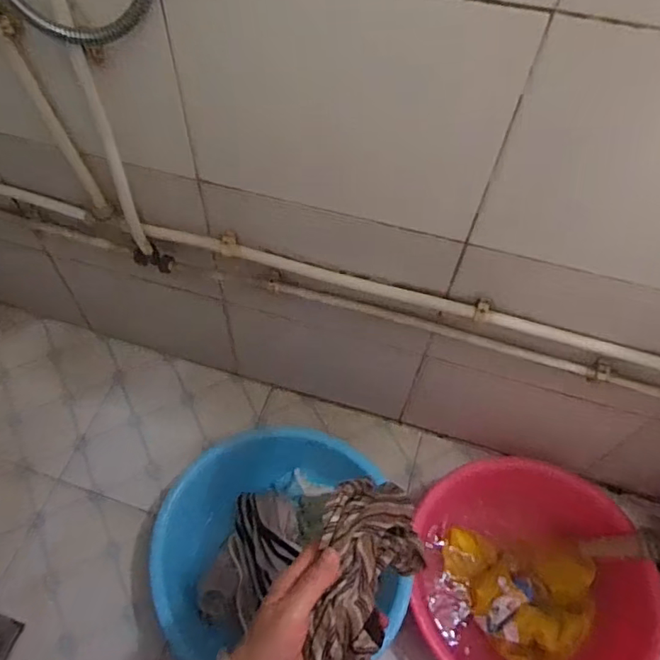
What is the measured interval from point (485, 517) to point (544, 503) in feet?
0.299

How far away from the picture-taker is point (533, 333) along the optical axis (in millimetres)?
712

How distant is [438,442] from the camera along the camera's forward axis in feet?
3.309

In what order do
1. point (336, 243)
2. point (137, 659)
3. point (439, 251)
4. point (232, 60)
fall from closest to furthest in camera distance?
point (232, 60) → point (439, 251) → point (336, 243) → point (137, 659)

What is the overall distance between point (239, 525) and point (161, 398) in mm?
316

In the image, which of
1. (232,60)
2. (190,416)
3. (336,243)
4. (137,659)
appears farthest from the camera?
(190,416)

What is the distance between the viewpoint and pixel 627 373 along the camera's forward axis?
706 mm

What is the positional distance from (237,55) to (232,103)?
0.185 ft

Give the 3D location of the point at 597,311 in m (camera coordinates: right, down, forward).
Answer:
(0.316, -0.021, 0.675)

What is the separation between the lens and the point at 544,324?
0.701 meters

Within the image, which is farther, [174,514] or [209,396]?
[209,396]

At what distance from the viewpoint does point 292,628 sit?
1.302 ft

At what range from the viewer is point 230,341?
1006 millimetres

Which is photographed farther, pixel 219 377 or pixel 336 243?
pixel 219 377

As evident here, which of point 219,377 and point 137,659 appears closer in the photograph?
point 137,659

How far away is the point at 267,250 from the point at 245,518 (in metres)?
0.428

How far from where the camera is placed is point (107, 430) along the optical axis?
3.338ft

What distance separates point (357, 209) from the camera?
703mm

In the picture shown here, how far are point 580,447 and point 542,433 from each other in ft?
0.206

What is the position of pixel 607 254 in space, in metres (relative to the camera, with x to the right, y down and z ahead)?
(0.304, -0.082, 0.630)

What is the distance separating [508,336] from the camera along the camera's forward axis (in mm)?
729

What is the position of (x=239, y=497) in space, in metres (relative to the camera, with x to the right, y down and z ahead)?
(-0.147, 0.272, 0.877)

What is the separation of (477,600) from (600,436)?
13.25 inches
